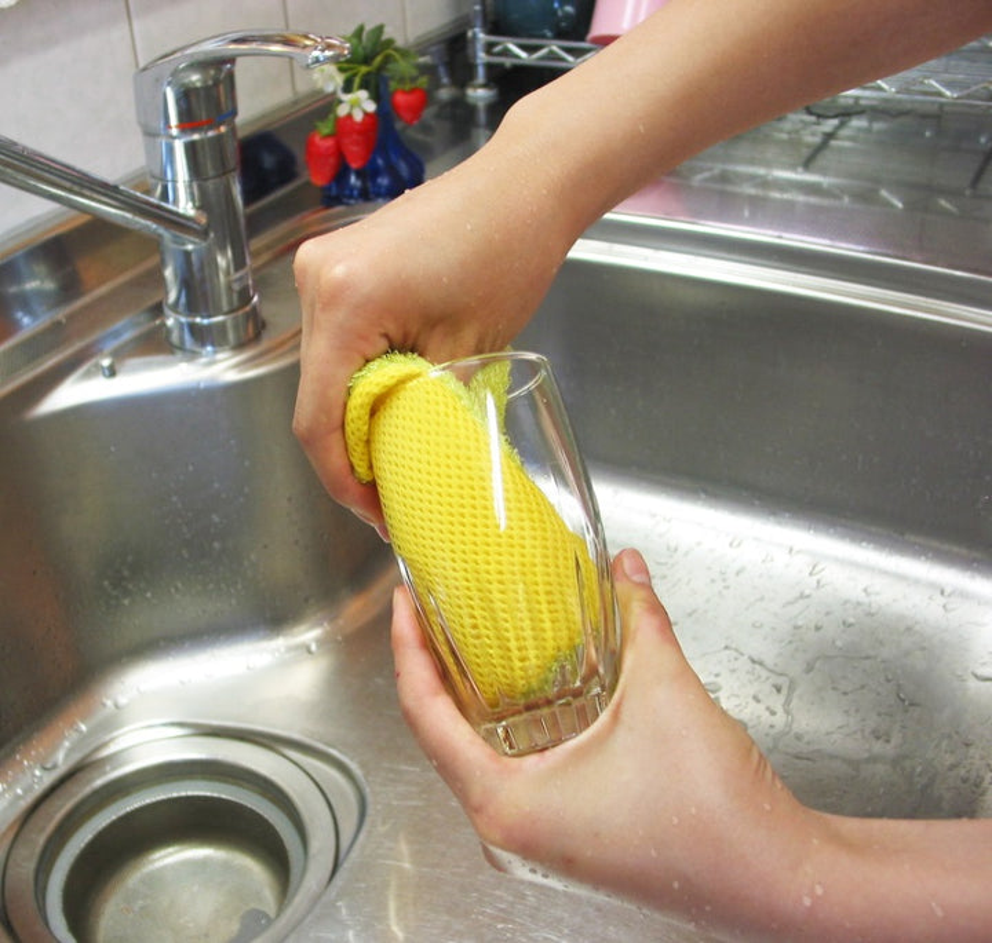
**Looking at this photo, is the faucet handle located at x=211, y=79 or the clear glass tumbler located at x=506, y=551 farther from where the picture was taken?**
The faucet handle is farther.

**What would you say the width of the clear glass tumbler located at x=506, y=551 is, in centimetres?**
roughly 7.2 cm

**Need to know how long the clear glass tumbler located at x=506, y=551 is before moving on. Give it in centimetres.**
That's around 14.0 cm.

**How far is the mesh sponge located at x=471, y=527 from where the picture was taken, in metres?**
0.607 m.

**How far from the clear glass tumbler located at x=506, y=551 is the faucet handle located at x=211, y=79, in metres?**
Somewhere around 0.363 m.

